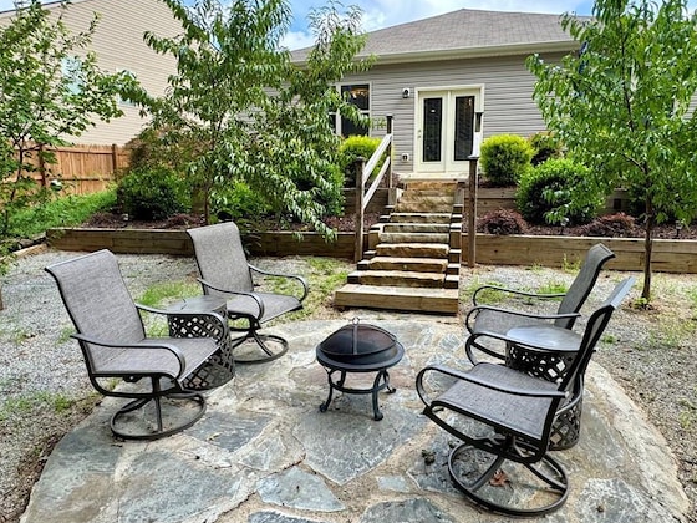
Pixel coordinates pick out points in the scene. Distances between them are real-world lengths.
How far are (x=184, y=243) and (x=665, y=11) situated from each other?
22.8 feet

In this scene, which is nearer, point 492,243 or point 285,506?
point 285,506

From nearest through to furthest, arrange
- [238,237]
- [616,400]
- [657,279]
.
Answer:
[616,400] → [238,237] → [657,279]

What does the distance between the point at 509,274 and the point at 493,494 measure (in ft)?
15.3

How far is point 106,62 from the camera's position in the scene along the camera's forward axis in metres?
13.5

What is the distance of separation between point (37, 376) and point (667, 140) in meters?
5.59

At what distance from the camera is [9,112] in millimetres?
4703

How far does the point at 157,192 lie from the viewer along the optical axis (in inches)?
351

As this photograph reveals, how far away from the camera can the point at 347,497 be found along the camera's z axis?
6.87 feet

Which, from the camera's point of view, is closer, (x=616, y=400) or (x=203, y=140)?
(x=616, y=400)

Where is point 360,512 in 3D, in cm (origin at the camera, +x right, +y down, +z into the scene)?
(5, 109, 200)

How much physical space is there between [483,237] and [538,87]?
9.30 ft

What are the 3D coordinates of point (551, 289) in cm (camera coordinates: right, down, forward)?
(245, 34, 559)

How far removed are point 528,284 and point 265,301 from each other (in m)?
3.58

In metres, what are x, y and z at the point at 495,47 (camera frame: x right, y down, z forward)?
(3.30, -4.78, 10.51)

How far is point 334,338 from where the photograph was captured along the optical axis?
2.87m

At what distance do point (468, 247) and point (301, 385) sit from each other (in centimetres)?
434

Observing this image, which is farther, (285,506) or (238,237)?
(238,237)

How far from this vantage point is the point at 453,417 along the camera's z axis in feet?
9.15

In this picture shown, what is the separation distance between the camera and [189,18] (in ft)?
18.8

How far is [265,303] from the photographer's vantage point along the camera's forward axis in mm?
3830

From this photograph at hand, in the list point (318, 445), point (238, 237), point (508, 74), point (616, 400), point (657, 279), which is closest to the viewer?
point (318, 445)

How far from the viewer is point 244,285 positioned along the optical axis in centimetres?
426
